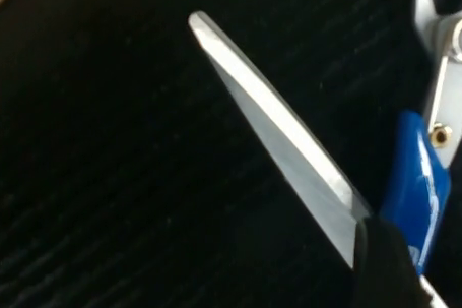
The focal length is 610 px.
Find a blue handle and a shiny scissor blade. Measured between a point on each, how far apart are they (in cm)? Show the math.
Blue handle: pixel (418, 184), depth ≈ 14.5 cm
Shiny scissor blade: pixel (317, 180), depth ≈ 15.2 cm
Offset in the image plane ≈ 2.3 cm
Depth offset = 15.2 - 14.5 = 0.7 cm
Straight-line distance = √(offset in the image plane² + depth offset²) = √(2.3² + 0.7²) = 2.4 cm
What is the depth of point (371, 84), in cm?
15.3
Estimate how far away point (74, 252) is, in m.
0.15
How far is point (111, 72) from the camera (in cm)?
14.6
